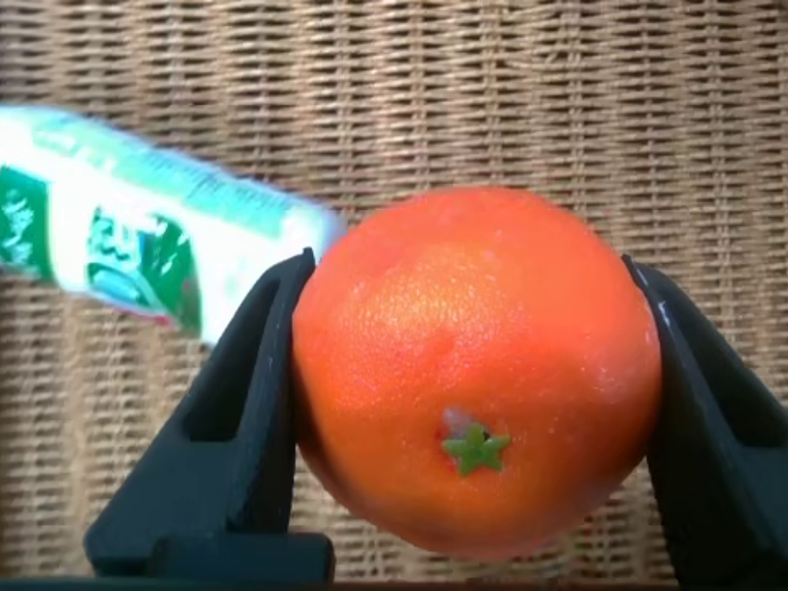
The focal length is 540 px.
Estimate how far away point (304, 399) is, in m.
0.089
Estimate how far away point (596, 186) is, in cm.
20.4
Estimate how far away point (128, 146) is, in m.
0.146
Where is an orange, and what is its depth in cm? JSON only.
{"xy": [476, 352], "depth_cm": 7.8}
